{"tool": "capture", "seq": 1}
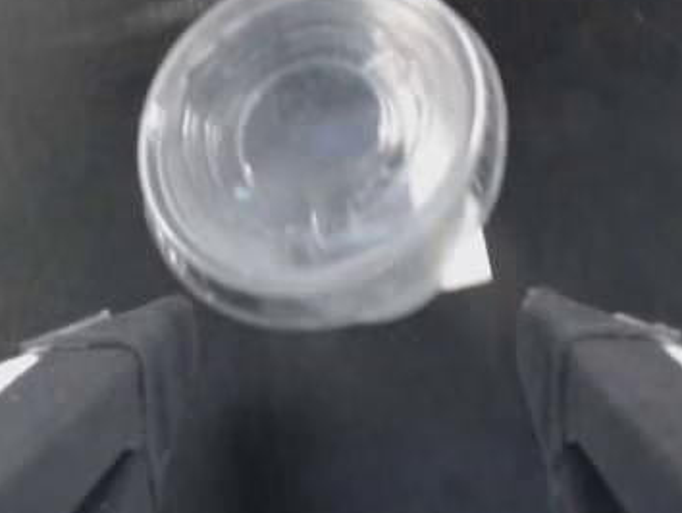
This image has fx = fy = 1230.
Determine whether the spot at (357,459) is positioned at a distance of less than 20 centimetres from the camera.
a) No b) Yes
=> b)
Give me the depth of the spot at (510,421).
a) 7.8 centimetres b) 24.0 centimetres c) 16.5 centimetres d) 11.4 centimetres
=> c)
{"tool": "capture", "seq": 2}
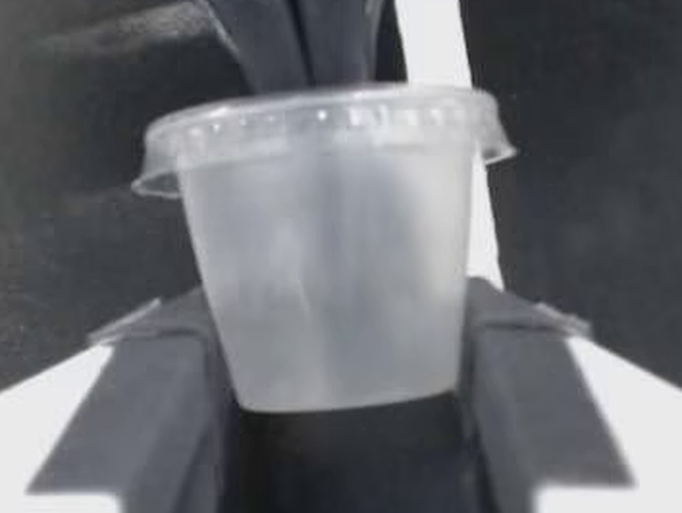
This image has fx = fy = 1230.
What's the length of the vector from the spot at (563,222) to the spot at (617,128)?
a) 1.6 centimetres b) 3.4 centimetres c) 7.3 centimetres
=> a)
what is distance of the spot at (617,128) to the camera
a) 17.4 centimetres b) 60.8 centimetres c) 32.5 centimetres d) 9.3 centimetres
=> a)
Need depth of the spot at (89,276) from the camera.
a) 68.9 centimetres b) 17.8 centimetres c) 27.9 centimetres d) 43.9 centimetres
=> b)
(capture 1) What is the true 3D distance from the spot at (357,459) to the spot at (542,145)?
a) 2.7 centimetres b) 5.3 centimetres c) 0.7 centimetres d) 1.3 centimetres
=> b)
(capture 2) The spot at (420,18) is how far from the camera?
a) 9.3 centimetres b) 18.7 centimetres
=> b)
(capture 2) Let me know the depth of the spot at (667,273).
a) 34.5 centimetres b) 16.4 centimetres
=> b)
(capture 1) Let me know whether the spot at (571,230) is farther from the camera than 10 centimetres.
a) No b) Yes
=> b)
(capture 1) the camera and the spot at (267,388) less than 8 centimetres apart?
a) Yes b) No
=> b)
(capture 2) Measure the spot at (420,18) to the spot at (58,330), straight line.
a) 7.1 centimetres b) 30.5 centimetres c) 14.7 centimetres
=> a)
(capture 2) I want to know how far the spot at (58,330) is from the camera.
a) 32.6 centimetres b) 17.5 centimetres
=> b)
